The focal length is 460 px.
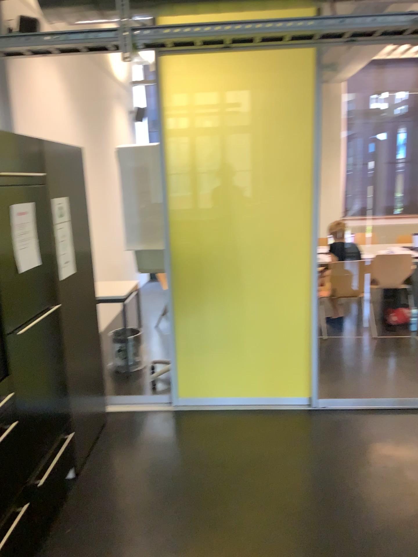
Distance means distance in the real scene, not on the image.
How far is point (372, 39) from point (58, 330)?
87.5 inches

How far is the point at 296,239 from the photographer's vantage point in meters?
3.17

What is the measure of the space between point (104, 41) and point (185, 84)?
31.4 inches

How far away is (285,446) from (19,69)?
3264 mm

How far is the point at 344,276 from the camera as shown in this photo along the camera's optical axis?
466 cm

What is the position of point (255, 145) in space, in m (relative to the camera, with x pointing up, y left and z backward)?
(0.84, -0.31, -3.08)

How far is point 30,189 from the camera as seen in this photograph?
215cm

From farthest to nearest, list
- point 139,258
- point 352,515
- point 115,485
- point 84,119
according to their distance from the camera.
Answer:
point 84,119
point 139,258
point 115,485
point 352,515

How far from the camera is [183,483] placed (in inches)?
101

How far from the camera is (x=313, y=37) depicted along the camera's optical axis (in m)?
2.28

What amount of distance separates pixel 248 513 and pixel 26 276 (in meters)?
1.58

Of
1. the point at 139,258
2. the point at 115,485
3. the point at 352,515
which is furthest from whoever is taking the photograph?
the point at 139,258

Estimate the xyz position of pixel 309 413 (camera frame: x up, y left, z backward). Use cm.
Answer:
(-100, -72, -328)

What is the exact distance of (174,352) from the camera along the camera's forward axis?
11.1ft

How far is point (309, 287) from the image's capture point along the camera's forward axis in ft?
10.5

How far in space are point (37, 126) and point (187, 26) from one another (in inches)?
74.8

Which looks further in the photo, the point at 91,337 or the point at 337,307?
the point at 337,307

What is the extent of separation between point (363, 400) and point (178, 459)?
144 cm

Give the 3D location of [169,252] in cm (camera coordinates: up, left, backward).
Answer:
(14, 27, -323)

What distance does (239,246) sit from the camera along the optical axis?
3217 mm

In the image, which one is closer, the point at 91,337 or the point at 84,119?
the point at 91,337

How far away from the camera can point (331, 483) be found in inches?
98.9

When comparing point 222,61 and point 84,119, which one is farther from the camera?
point 84,119
